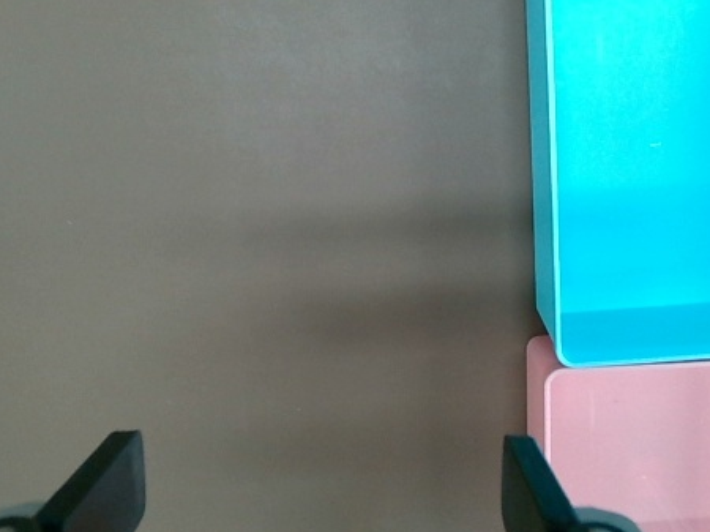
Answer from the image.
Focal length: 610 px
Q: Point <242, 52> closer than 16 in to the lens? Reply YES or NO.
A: NO.
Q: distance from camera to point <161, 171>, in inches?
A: 21.9 in.
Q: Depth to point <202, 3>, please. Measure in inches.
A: 20.4 in.
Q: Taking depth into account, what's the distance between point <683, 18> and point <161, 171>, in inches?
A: 18.9 in.
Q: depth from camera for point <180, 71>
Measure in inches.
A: 21.0 in.
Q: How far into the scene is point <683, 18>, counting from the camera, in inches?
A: 19.8 in.
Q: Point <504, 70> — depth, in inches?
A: 20.6 in.
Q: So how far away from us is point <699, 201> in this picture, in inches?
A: 21.3 in.
